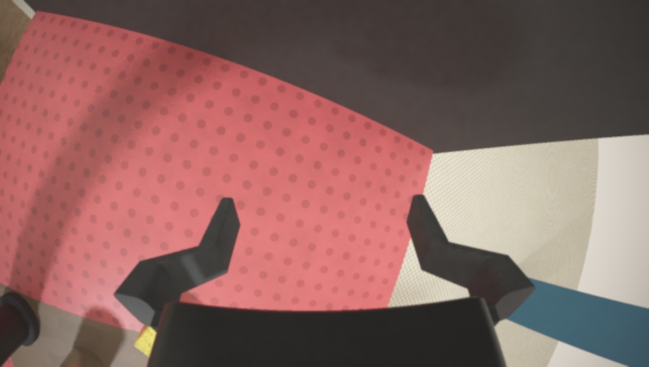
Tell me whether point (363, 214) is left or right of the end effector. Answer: right
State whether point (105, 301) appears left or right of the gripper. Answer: left
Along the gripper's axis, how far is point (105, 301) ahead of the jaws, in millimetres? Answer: 51
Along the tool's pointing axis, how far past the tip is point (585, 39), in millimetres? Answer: 64
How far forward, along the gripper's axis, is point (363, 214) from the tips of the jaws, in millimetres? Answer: 216
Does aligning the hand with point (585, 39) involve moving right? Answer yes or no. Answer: yes
